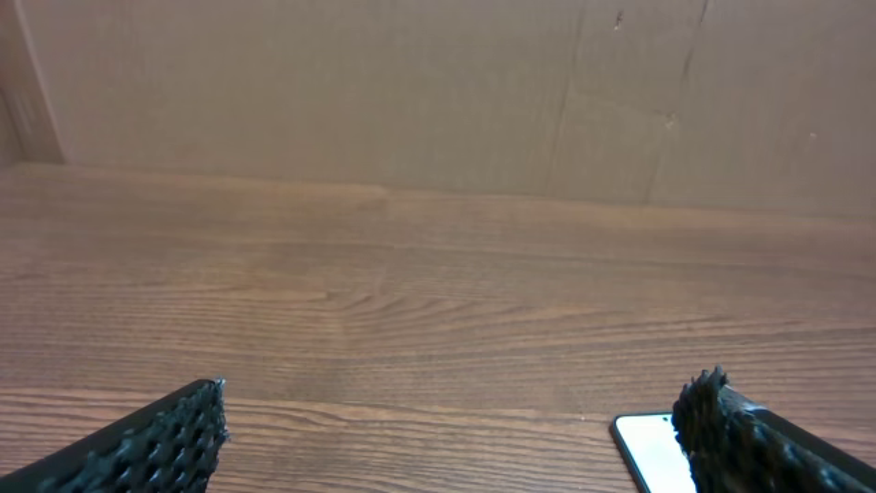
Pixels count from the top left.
Input: I need to know whether the phone at pixel (643, 432) is less than 17 in from the hand's fingertips.
a: No b: Yes
Output: b
